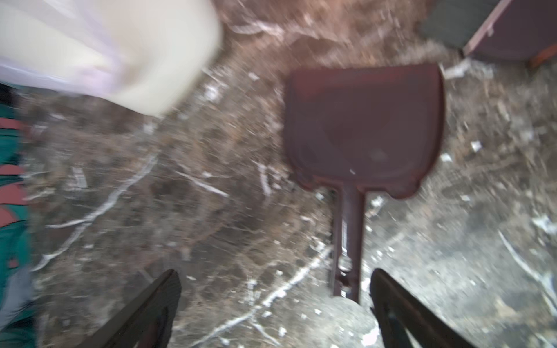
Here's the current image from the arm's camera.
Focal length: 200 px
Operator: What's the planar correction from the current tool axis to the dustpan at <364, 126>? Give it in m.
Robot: right: 0.109 m and up: 0.027 m
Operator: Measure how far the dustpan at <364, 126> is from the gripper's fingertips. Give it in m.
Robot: 0.196 m
